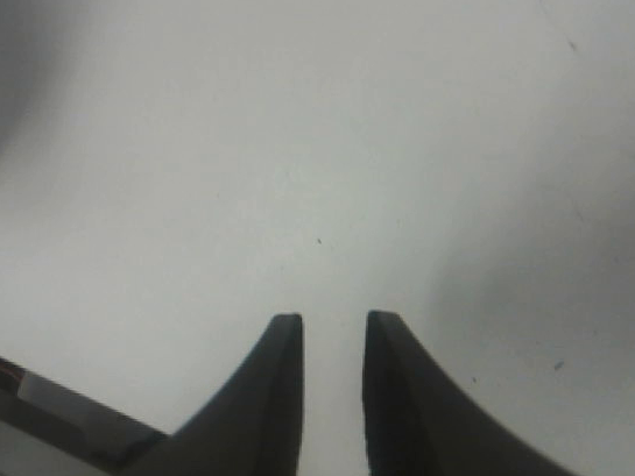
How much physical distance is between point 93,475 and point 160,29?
0.620 ft

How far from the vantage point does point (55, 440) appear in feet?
0.84

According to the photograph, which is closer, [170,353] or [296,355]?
[296,355]

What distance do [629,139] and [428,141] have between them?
0.233 ft

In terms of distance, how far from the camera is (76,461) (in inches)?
9.91

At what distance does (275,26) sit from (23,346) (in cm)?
18.0

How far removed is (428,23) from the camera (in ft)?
0.72

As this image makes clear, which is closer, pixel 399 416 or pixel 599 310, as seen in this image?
pixel 399 416

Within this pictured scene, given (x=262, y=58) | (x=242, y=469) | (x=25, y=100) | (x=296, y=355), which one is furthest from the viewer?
(x=25, y=100)

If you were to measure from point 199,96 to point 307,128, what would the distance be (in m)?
0.05

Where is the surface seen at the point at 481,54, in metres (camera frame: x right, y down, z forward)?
(0.062, -0.070, 0.217)

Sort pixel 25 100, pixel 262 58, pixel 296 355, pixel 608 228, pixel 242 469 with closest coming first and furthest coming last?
1. pixel 242 469
2. pixel 296 355
3. pixel 608 228
4. pixel 262 58
5. pixel 25 100

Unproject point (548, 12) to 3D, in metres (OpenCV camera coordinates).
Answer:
(0.085, -0.084, 0.211)

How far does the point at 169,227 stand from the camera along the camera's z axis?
250 mm

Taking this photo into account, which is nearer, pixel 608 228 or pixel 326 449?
pixel 608 228

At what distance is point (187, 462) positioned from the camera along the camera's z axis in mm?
70

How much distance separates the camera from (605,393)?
21.3 cm

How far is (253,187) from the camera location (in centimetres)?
24.0

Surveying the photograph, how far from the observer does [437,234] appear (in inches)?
8.79

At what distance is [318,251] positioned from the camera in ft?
0.77

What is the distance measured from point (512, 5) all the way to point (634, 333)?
128 millimetres

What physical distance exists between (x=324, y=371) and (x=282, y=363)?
0.482 feet

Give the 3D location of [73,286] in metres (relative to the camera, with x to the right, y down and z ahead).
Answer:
(-0.107, 0.021, 0.262)
